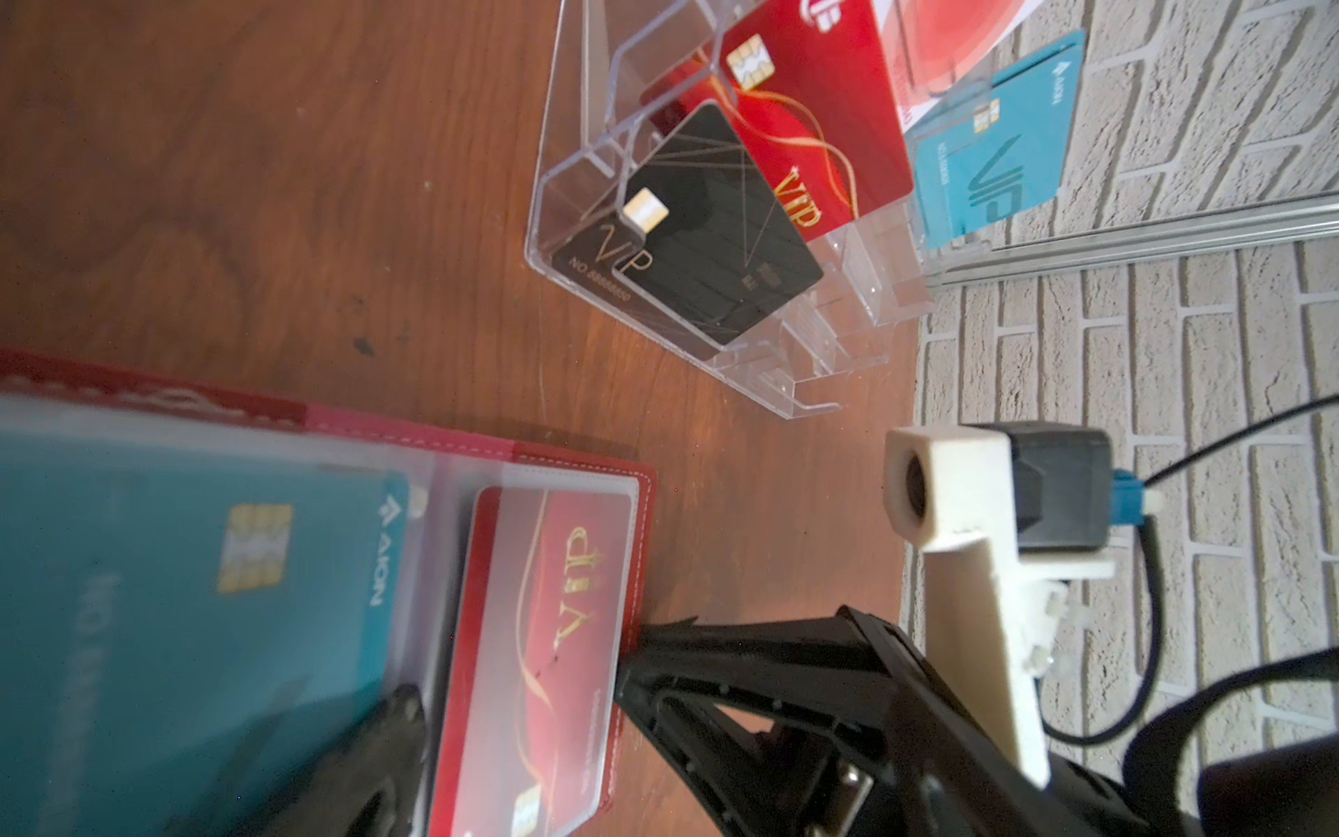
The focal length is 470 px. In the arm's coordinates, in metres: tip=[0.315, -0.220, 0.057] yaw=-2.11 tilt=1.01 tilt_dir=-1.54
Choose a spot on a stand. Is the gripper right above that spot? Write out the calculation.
Stand: at (579, 181)
Going straight down, the gripper lands at: (536, 660)
Gap right in the image ≈ 0.006 m
Gap up in the image ≈ 0.110 m
Image right, in the arm's axes = (cos(yaw), sin(yaw)) = (cos(-2.11), sin(-2.11)) = (-0.513, -0.858)
Image up, in the arm's axes = (-sin(yaw), cos(yaw)) = (0.858, -0.513)
Move = gap right * image right + gap up * image up = 0.006 * (-0.513, -0.858) + 0.110 * (0.858, -0.513) = (0.091, -0.062) m
Goal = tip + move = (0.315, -0.220) + (0.091, -0.062) = (0.406, -0.282) m
Length of the move = sqrt(0.091^2 + (-0.062)^2) = 0.110 m
Lined up (within 0.02 m)? 0.110 >= 0.02, so no
